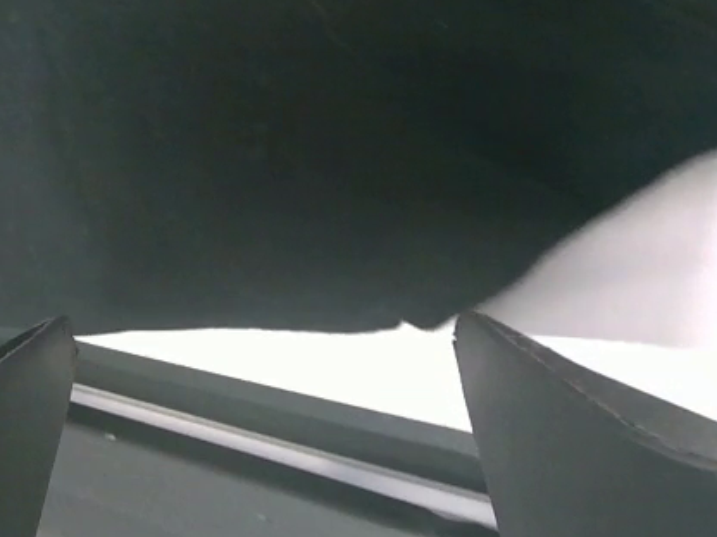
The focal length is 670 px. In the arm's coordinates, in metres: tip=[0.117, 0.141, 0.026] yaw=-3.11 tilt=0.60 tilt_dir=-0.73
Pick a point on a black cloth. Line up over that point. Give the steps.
Black cloth: pixel (300, 78)
Where the gripper would land: (295, 295)
Gap right in the image ≈ 0.002 m
Gap up in the image ≈ 0.053 m
Image right, in the arm's axes = (cos(yaw), sin(yaw)) = (cos(-3.11), sin(-3.11)) = (-1.000, -0.032)
Image up, in the arm's axes = (-sin(yaw), cos(yaw)) = (0.032, -1.000)
Move = gap right × image right + gap up × image up = 0.002 × (-1.000, -0.032) + 0.053 × (0.032, -1.000) = (0.000, -0.053) m
Goal = tip + move = (0.117, 0.141) + (0.000, -0.053) = (0.117, 0.088) m
Length of the move = √(0.000² + (-0.053)²) = 0.053 m
Lined up before moving (within 0.02 m)? 0.053 ≥ 0.02, so no
